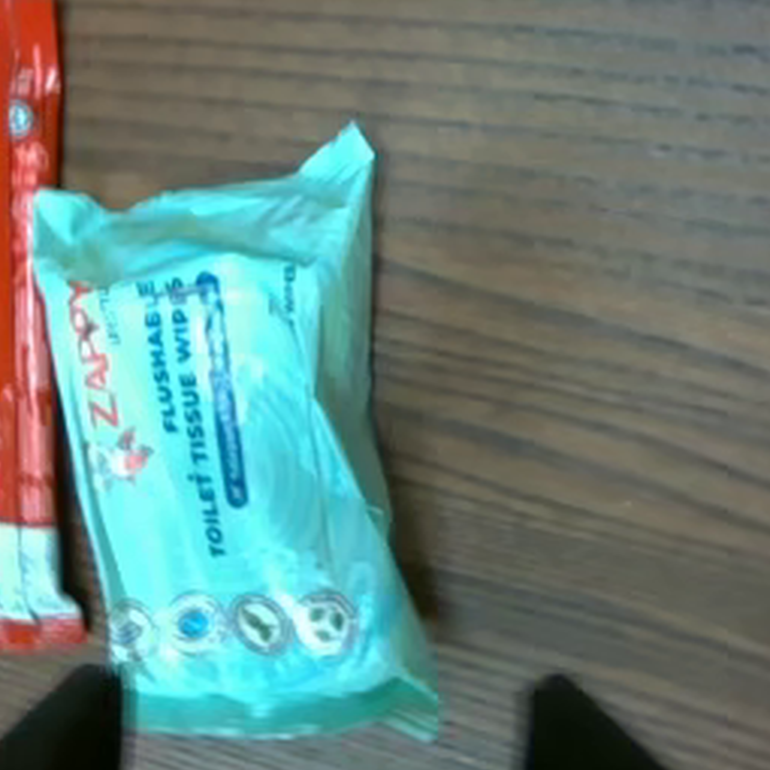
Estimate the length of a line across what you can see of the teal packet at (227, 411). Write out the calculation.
Actual size ~ 12.1 cm
Edge pixels: (201, 191), (267, 734)
Size in the image = sqrt((267 - 201)**2 + (734 - 191)**2) = 547 px
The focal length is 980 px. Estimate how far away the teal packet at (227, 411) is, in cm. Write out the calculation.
Distance = focal length * actual size / size in the image = 980 * 12.1 / 547 = 21.7 cm
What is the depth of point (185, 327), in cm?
20.2
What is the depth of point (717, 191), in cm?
20.8
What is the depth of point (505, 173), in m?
0.215
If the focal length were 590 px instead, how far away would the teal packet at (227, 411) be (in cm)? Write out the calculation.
Distance = focal length * actual size / size in the image = 590 * 12.1 / 547 = 13.1 cm
